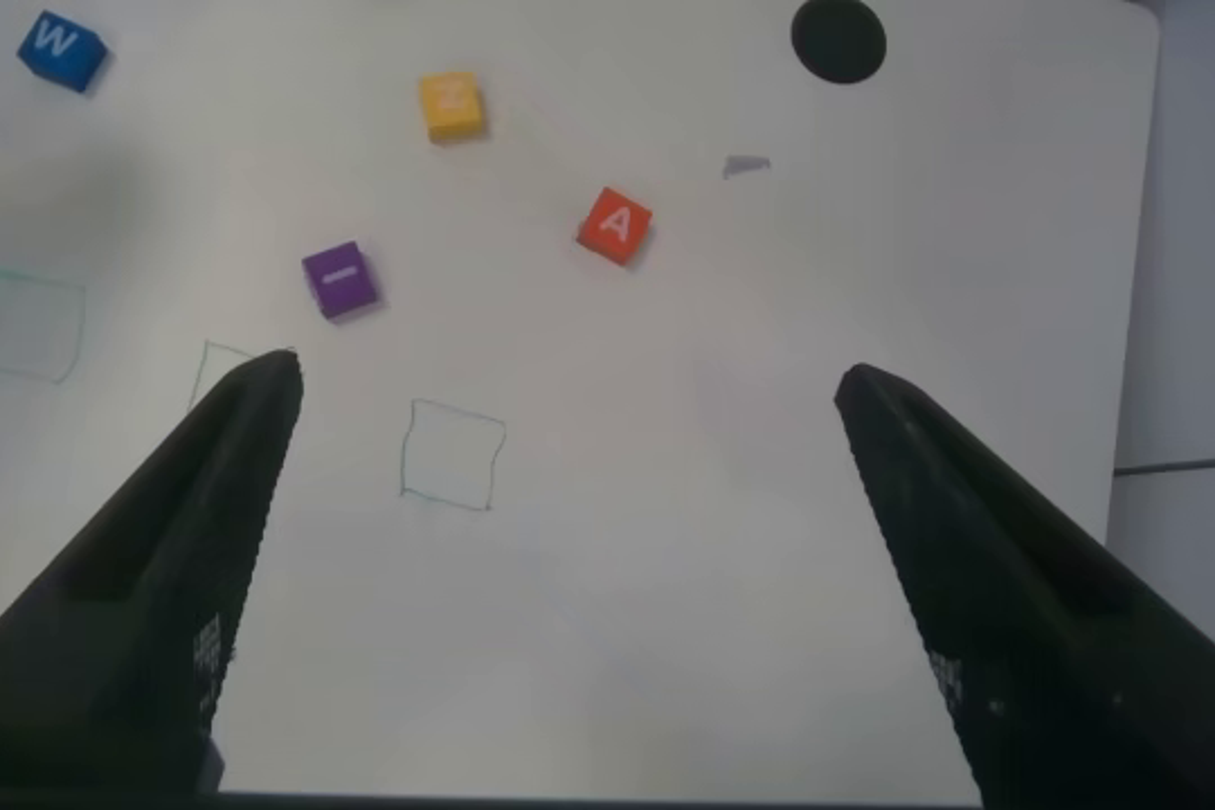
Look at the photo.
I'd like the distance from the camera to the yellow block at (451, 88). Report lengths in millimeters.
389
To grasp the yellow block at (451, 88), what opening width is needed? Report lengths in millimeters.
31
